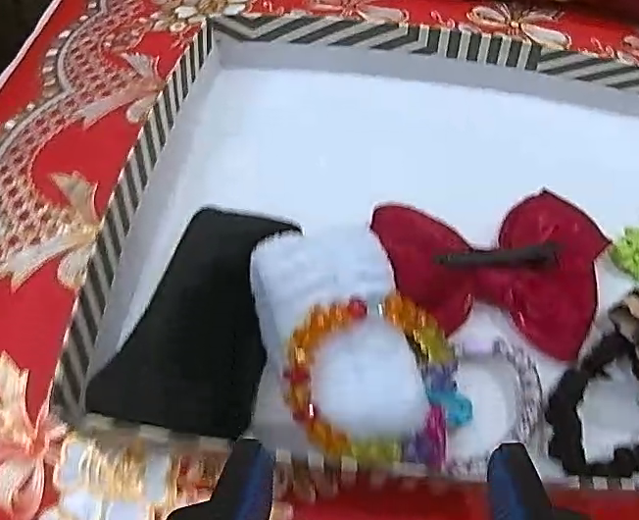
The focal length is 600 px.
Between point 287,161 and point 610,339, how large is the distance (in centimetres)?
16.9

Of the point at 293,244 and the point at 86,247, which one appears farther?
the point at 86,247

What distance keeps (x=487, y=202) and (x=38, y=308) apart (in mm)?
213

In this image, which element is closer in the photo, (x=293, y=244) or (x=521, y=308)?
(x=293, y=244)

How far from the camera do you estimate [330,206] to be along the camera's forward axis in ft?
0.906

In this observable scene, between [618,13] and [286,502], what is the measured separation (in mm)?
374

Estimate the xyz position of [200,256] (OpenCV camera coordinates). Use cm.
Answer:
(-4.3, -0.2, 21.5)

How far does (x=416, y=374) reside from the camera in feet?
0.648

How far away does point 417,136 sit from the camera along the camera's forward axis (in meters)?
0.300

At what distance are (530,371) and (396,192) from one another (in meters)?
0.107

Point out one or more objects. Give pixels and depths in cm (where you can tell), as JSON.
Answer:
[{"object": "red bow clip", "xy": [493, 274], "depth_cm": 23.6}, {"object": "white fluffy scrunchie", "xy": [306, 270], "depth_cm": 20.4}, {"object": "shallow white tray", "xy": [434, 136], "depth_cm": 30.0}, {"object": "multicoloured bead bracelet", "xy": [356, 382]}, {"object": "black scrunchie", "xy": [611, 406], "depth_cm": 21.8}, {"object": "black pouch", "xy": [189, 333], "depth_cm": 19.4}]

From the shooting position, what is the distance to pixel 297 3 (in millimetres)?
377

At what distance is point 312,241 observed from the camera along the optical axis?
8.29 inches

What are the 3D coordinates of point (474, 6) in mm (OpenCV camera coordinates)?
(100, -172, 373)

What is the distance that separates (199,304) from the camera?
0.656 ft

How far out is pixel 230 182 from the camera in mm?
286

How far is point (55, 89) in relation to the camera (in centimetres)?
34.0

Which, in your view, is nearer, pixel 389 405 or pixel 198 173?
pixel 389 405
